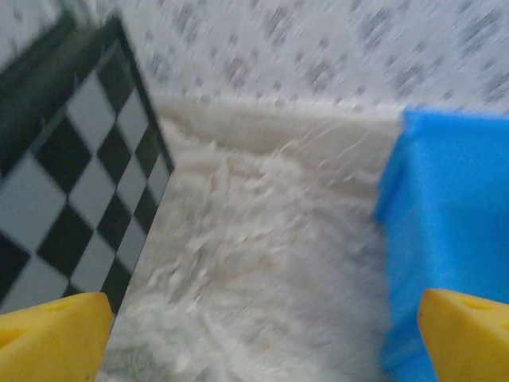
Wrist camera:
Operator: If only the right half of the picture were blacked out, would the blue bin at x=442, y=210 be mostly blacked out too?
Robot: yes
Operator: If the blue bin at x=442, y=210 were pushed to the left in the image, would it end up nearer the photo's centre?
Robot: yes
